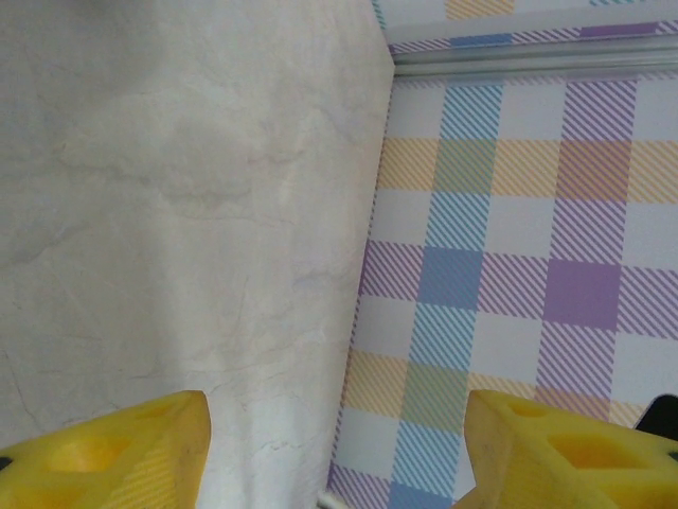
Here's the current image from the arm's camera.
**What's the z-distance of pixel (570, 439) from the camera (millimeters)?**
70 millimeters

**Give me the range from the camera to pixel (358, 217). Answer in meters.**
0.567 meters

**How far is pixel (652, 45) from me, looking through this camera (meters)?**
0.557 meters

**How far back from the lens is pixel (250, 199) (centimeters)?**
32.1 centimeters

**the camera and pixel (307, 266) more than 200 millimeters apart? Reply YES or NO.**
YES

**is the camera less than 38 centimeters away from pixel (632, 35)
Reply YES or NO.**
NO

